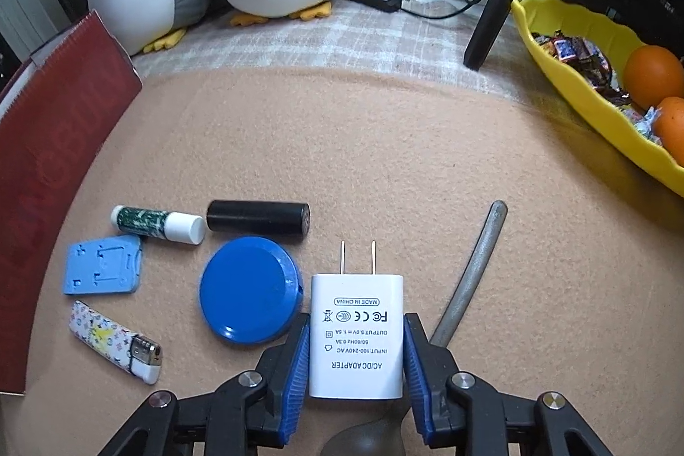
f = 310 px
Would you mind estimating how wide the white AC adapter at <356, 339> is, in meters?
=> 0.034 m.
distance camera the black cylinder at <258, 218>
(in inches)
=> 5.5 in.
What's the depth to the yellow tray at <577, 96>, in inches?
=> 5.5 in.
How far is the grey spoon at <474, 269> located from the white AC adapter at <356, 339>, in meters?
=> 0.068 m.
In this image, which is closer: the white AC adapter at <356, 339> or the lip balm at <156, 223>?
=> The white AC adapter.
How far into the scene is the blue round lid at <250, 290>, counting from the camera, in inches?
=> 5.0 in.
